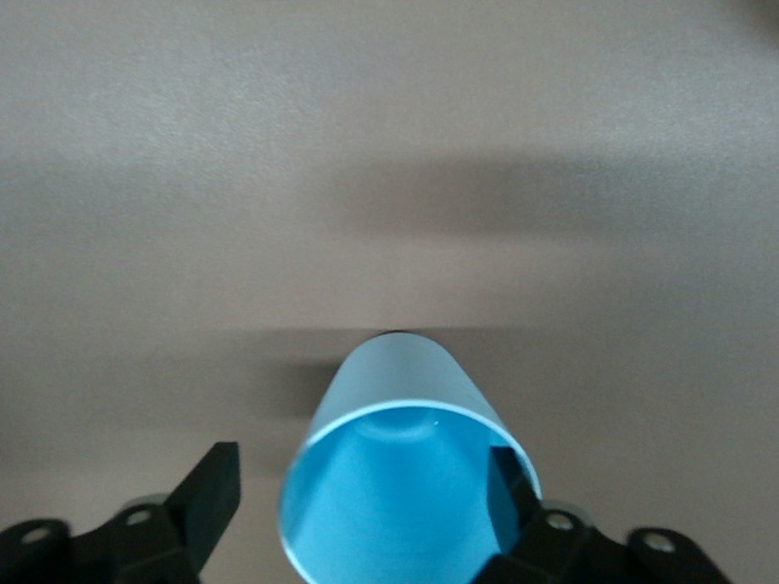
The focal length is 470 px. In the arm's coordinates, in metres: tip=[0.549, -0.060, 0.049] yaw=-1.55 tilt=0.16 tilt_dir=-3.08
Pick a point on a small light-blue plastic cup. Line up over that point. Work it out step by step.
Small light-blue plastic cup: at (385, 505)
Where the gripper would land: (370, 401)
Gap right in the picture ≈ 0.006 m
Gap up in the picture ≈ -0.025 m
Picture right, in the arm's axes = (cos(yaw), sin(yaw)) = (cos(-1.55), sin(-1.55)) = (0.021, -1.000)
Picture up, in the arm's axes = (-sin(yaw), cos(yaw)) = (1.000, 0.021)
Move = gap right * picture right + gap up * picture up = 0.006 * (0.021, -1.000) + (-0.025) * (1.000, 0.021) = (-0.025, -0.007) m
Goal = tip + move = (0.549, -0.060) + (-0.025, -0.007) = (0.524, -0.067) m
Length of the move = sqrt((-0.025)^2 + (-0.007)^2) = 0.026 m
Already lined up (within 0.02 m)? 0.026 >= 0.02, so no
